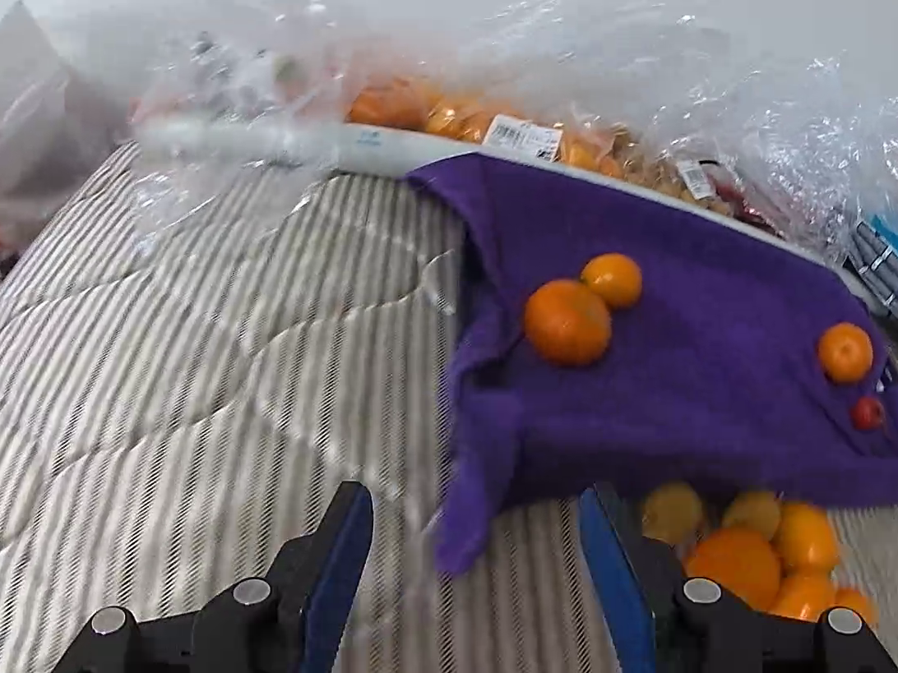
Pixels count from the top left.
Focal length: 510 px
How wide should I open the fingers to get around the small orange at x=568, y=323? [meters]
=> Approximately 0.040 m.
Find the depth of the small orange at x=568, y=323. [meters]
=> The camera is 0.218 m from the small orange at x=568, y=323.
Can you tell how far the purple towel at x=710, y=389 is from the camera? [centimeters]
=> 25.0 cm.
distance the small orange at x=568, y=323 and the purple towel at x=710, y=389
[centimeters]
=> Just about 9.6 cm.
